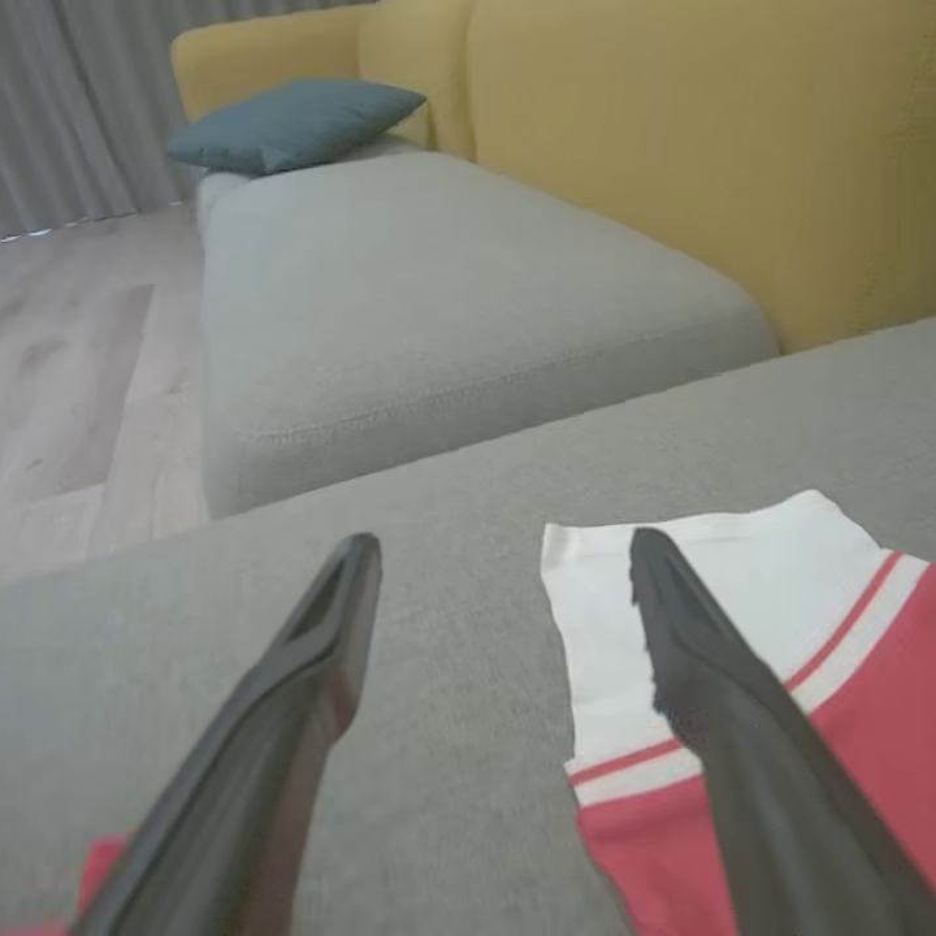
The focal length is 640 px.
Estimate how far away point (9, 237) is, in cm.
288.3
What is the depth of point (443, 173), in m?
1.140
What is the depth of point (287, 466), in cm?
50.8
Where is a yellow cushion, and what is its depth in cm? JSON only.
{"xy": [849, 144], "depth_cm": 53.9}
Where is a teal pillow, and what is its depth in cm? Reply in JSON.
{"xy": [312, 118], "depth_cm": 138.8}
